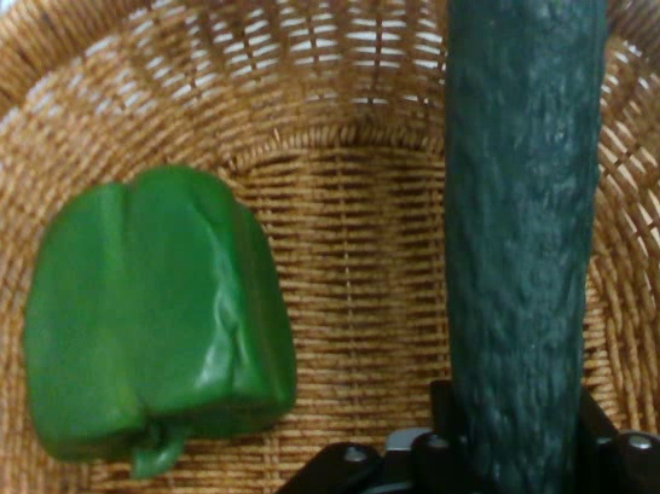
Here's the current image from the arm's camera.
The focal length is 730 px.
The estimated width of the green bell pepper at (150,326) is 7.3 cm.
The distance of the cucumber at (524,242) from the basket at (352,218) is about 12.2 cm.
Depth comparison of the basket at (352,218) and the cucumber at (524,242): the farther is the basket.
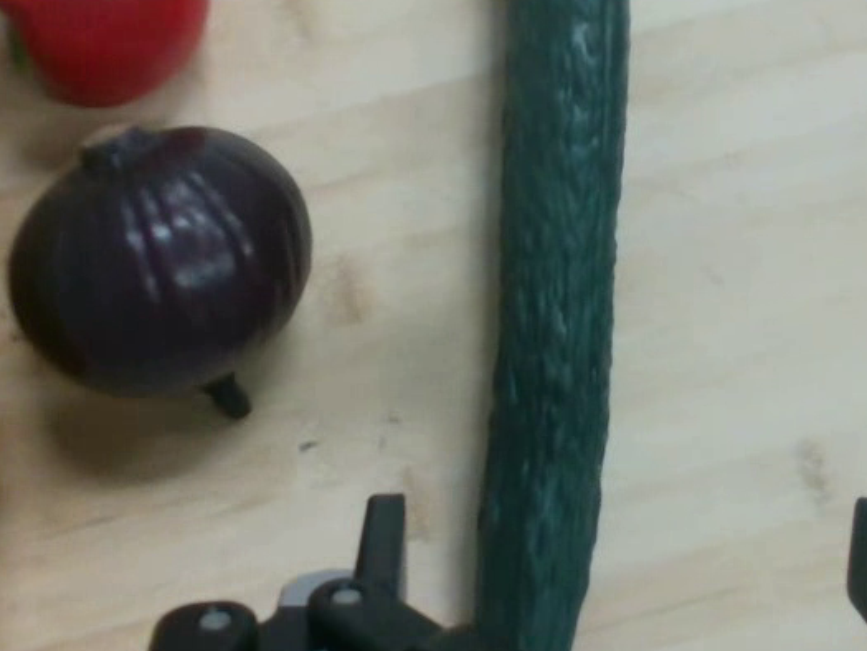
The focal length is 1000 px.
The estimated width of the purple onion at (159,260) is 7.2 cm.
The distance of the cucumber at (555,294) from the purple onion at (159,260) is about 10.8 cm.
